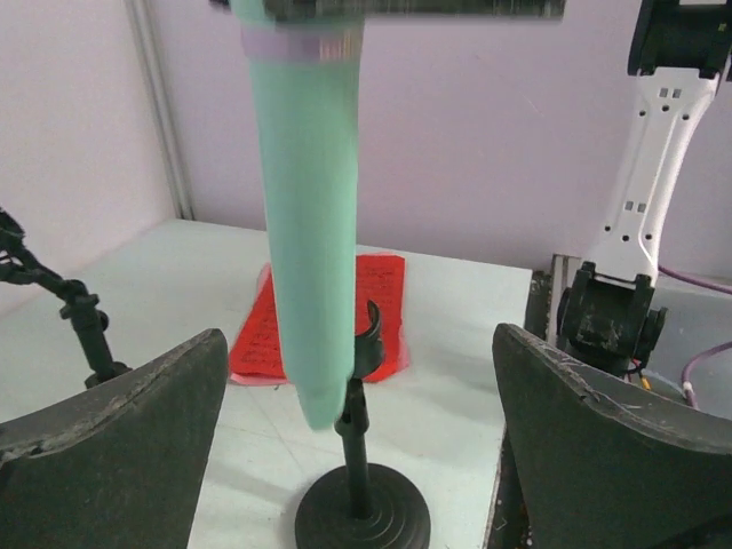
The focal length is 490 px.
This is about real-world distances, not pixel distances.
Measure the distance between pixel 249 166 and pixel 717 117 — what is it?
73.2cm

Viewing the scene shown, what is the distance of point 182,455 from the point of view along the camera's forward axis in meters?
0.112

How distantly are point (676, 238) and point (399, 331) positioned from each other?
445 millimetres

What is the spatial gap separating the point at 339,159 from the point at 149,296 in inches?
26.14

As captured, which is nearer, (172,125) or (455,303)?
(455,303)

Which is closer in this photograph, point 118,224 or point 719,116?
point 719,116

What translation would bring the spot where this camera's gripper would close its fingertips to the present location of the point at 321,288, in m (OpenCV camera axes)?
(-0.013, -0.013, 0.031)

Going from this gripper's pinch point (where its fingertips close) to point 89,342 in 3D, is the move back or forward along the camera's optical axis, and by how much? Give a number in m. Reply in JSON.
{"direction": "forward", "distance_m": 0.239}

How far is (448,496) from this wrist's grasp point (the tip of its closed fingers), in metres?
0.345

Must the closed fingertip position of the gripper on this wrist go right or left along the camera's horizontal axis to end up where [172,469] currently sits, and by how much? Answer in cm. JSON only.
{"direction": "left", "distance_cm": 3.9}

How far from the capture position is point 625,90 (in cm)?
65.4

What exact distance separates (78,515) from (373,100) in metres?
0.773

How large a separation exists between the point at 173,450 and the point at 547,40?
713 mm

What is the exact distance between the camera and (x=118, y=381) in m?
0.098

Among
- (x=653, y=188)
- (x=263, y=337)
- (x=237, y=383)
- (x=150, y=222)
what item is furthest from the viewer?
(x=150, y=222)

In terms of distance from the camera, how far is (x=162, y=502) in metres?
0.101

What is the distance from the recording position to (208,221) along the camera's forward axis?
1.018 m

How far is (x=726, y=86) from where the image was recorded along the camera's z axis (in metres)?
0.616

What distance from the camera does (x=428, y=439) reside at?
0.489 meters

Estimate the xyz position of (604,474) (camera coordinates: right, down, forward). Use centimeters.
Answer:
(3.9, 3.3, 8.0)

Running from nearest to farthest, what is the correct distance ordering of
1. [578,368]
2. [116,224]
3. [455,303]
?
[578,368] → [455,303] → [116,224]

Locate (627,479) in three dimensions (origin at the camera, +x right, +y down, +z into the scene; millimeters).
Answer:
(39, 31, 73)

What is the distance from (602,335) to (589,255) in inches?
2.94

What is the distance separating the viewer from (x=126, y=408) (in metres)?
0.086

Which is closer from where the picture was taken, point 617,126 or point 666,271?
point 617,126

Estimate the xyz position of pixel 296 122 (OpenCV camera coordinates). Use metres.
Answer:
(-0.020, -0.044, 0.144)

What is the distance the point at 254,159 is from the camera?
912 mm
